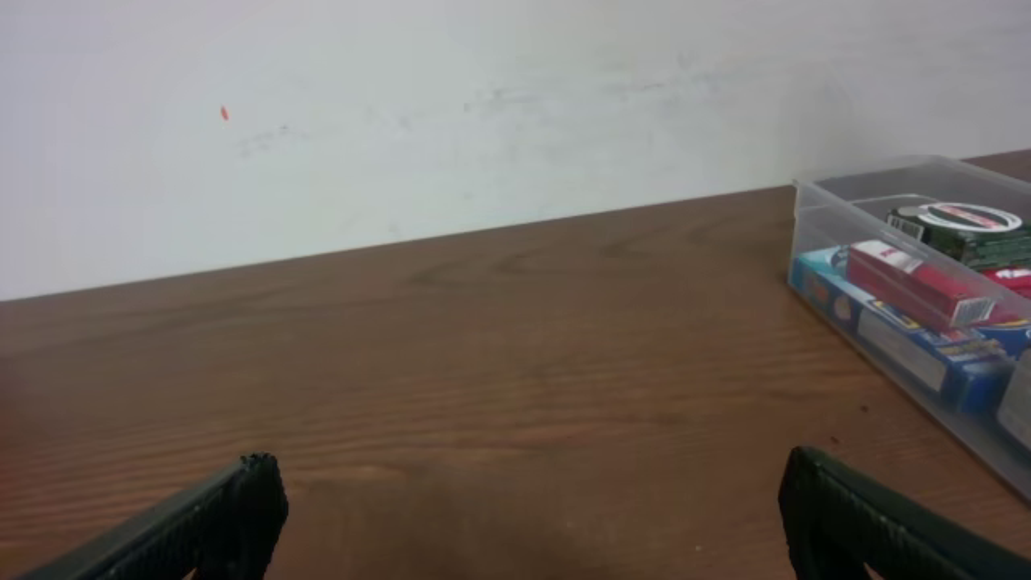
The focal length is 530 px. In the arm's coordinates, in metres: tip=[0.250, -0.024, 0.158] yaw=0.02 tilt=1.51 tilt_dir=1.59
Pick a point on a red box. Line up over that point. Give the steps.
Red box: pixel (904, 281)
Where the gripper would land: below the picture
Gap right in the picture ~ 0.250 m
Gap up in the picture ~ 0.235 m
Picture right, in the arm's axes = (cos(yaw), sin(yaw)) = (cos(0.02), sin(0.02)) = (1.000, 0.020)
Picture up, in the arm's axes = (-sin(yaw), cos(yaw)) = (-0.020, 1.000)
Move = gap right * picture right + gap up * picture up = 0.250 * (1.000, 0.020) + 0.235 * (-0.020, 1.000) = (0.245, 0.240) m
Goal = tip + move = (0.250, -0.024) + (0.245, 0.240) = (0.495, 0.216) m
Length of the move = sqrt(0.245**2 + 0.240**2) = 0.343 m
Lined up already (within 0.02 m)? 0.343 >= 0.02, so no
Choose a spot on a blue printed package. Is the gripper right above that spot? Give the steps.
Blue printed package: pixel (954, 361)
Where the gripper would land: below the picture
Gap right in the picture ~ 0.249 m
Gap up in the picture ~ 0.178 m
Picture right, in the arm's axes = (cos(yaw), sin(yaw)) = (cos(0.02), sin(0.02)) = (1.000, 0.020)
Picture up, in the arm's axes = (-sin(yaw), cos(yaw)) = (-0.020, 1.000)
Move = gap right * picture right + gap up * picture up = 0.249 * (1.000, 0.020) + 0.178 * (-0.020, 1.000) = (0.245, 0.183) m
Goal = tip + move = (0.250, -0.024) + (0.245, 0.183) = (0.495, 0.159) m
Length of the move = sqrt(0.245**2 + 0.183**2) = 0.306 m
Lined up (within 0.02 m)? 0.306 >= 0.02, so no
